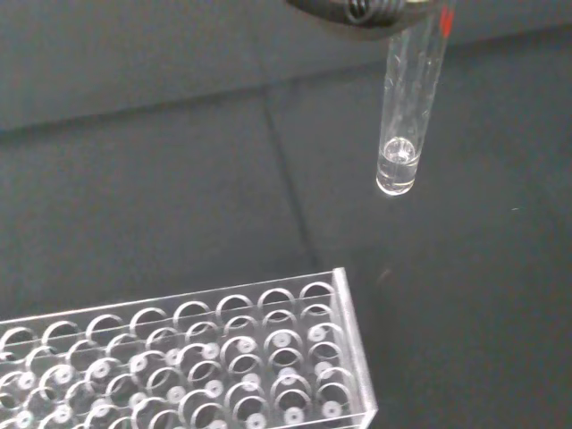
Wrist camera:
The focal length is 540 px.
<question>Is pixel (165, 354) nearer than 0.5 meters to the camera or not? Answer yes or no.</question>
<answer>Yes</answer>
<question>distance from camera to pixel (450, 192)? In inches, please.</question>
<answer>Approx. 16.6 inches</answer>
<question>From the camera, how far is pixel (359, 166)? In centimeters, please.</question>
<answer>Approx. 43.6 centimeters</answer>
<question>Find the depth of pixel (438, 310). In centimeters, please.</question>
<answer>Approx. 37.6 centimeters</answer>
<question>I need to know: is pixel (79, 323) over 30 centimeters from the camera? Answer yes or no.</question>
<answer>Yes</answer>
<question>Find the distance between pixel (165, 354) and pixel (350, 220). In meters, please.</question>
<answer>Approx. 0.164 meters</answer>
